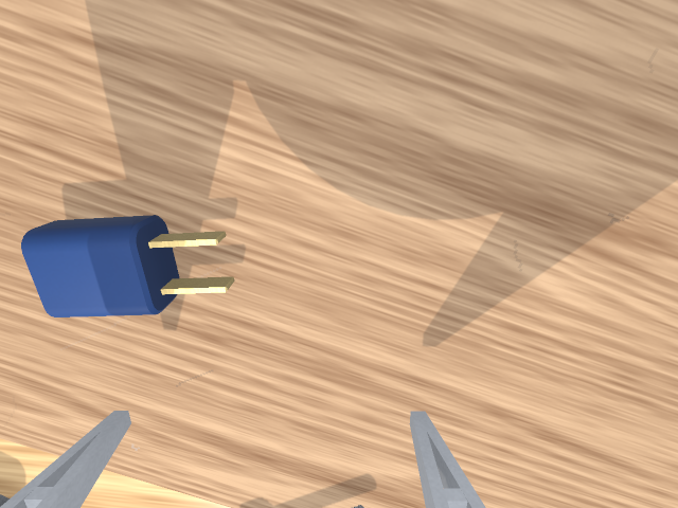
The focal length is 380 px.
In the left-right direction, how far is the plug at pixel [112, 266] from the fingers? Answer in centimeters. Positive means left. 3.5
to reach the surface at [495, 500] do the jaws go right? Yes.
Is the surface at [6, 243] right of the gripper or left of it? left
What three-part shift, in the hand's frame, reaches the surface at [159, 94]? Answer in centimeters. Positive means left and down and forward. 2.5, -7.7, 2.1
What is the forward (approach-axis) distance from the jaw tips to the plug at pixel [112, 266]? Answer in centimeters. 0.6
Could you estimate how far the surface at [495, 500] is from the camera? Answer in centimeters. 13.1
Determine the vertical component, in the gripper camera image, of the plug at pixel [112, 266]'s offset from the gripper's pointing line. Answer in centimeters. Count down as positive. -3.9
